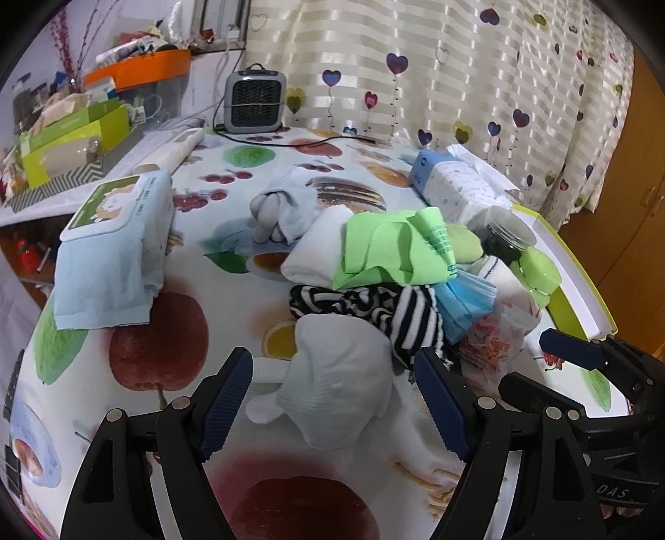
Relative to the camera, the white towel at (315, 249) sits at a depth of 18.6cm.
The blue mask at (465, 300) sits 17.2cm from the camera.
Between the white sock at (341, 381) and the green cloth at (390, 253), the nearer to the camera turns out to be the white sock.
